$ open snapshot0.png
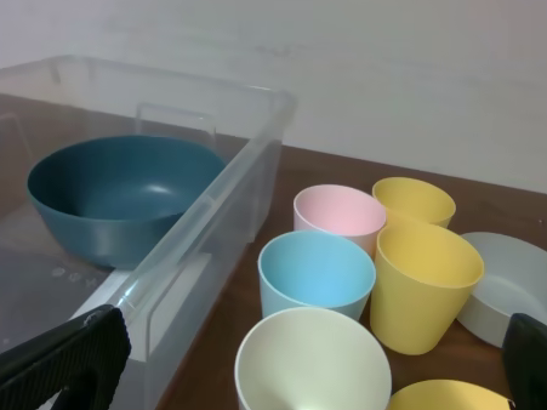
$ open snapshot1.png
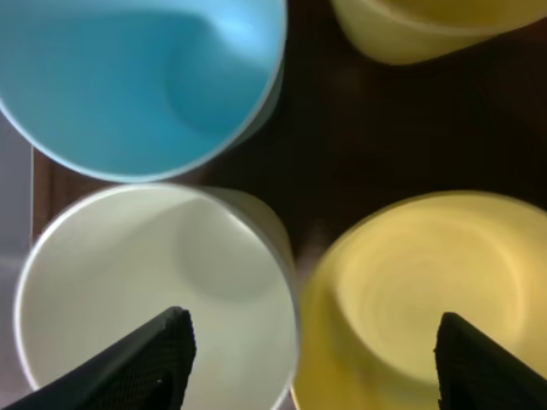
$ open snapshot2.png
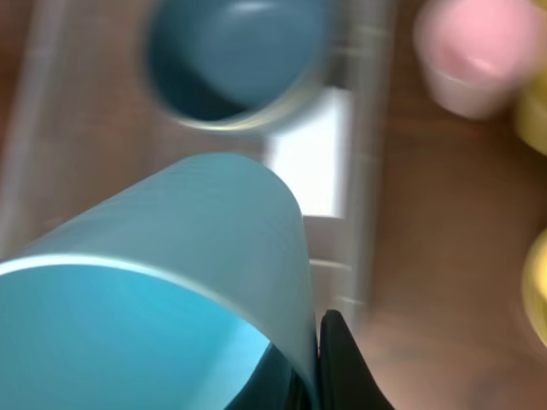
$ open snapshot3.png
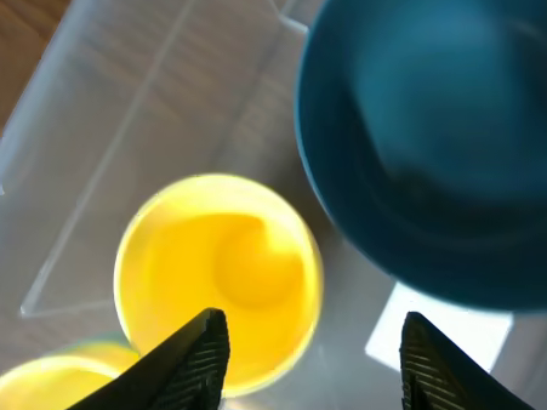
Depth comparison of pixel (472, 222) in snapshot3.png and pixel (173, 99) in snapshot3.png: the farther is pixel (173, 99) in snapshot3.png.
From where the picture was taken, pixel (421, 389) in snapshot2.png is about 0.308 metres away.
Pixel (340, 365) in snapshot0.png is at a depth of 0.226 metres.
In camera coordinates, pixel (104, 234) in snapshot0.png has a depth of 0.309 metres.
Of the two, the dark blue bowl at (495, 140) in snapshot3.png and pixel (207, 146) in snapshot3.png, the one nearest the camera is the dark blue bowl at (495, 140) in snapshot3.png.
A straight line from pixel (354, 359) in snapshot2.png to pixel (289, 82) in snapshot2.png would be 0.327 metres long.
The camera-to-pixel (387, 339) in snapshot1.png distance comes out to 0.183 metres.
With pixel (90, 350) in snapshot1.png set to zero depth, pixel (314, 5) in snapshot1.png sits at 0.040 metres.
